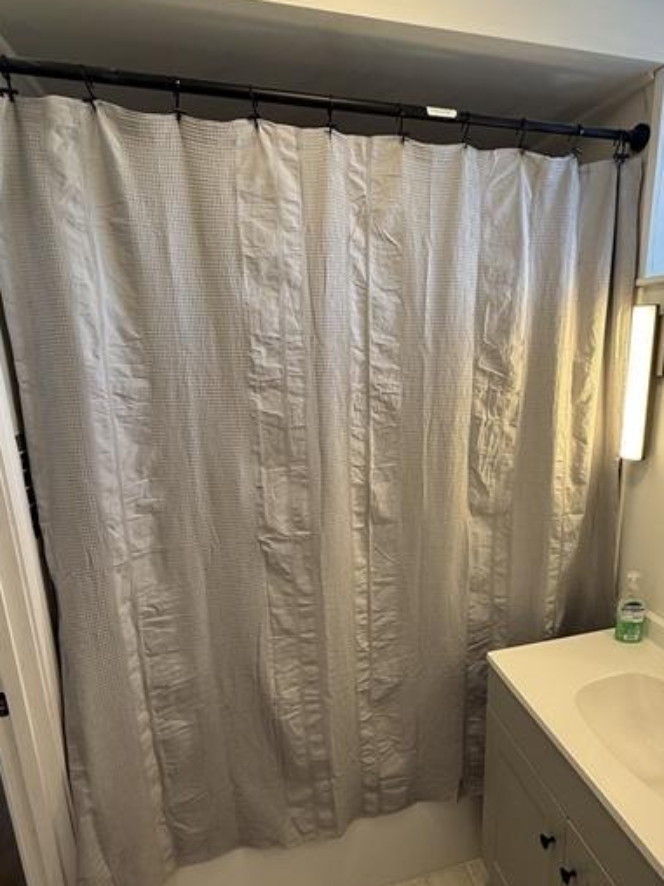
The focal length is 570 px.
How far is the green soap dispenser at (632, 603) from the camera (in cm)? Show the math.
Endpoints: (635, 571), (628, 643)
Actual span ≈ 20.5 cm
Span in the image = √((635 − 628)² + (643 − 571)²) = 72 px
Distance from the camera = focal length × actual span / span in the image = 570 × 20.5 / 72 = 162.3 cm
